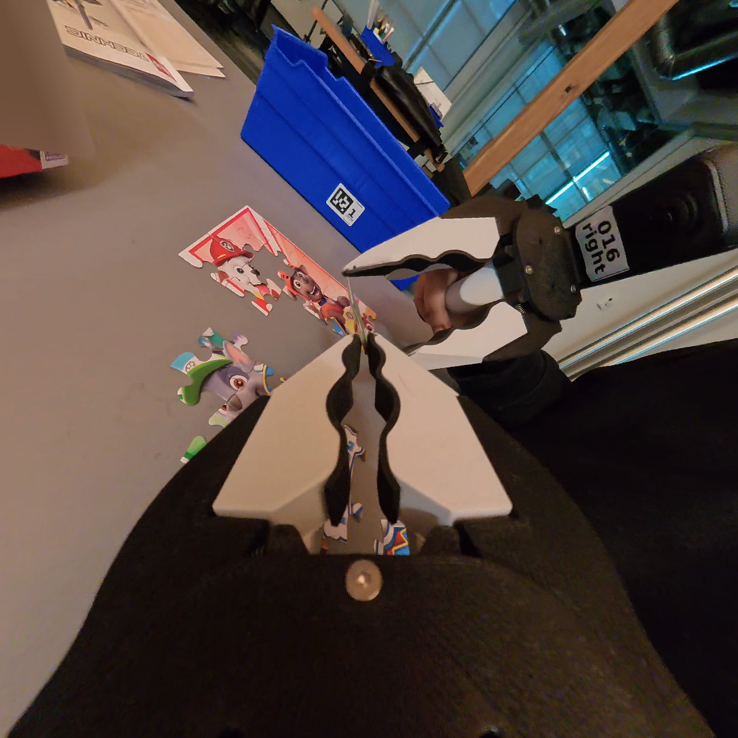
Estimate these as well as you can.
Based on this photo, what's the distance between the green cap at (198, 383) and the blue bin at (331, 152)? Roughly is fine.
approx 0.31 m

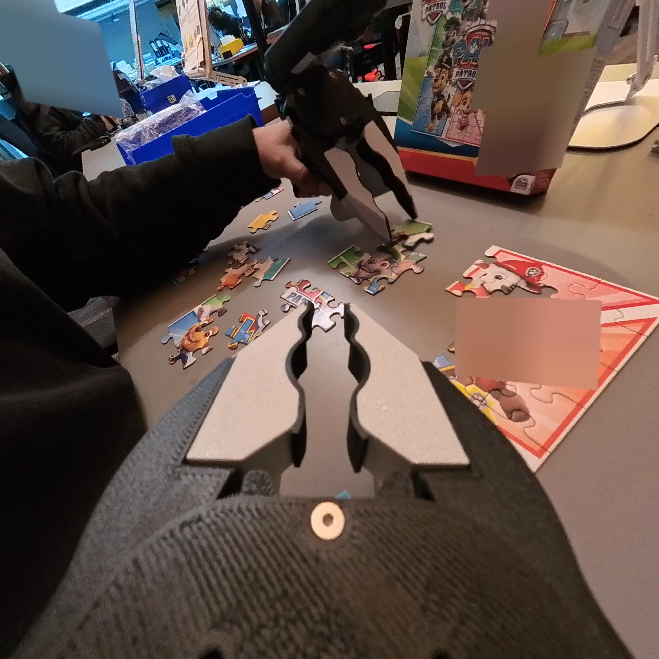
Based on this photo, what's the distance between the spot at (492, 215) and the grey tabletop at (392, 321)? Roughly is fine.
approx 0.16 m

